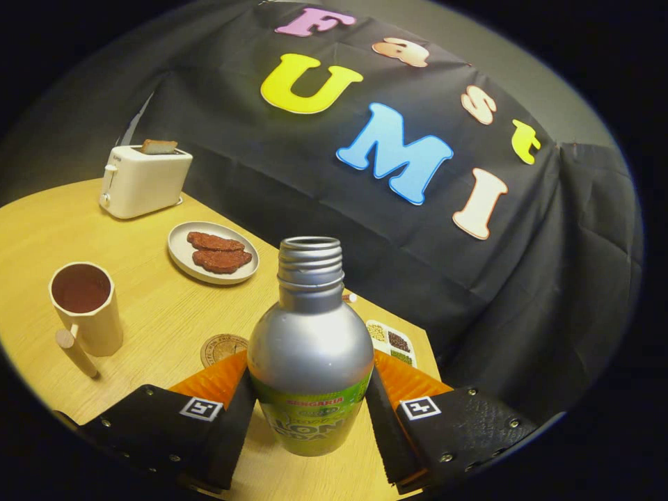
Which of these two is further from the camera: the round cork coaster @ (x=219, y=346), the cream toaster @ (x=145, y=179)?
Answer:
The cream toaster.
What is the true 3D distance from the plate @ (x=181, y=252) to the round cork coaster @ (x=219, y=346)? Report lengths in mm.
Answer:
253 millimeters.
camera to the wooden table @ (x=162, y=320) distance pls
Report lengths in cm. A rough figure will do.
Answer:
24 centimeters.
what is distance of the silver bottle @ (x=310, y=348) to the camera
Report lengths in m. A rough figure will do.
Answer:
0.08 meters.
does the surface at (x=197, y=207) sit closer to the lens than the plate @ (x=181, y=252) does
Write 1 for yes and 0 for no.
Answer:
0
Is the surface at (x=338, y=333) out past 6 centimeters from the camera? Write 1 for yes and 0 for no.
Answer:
1
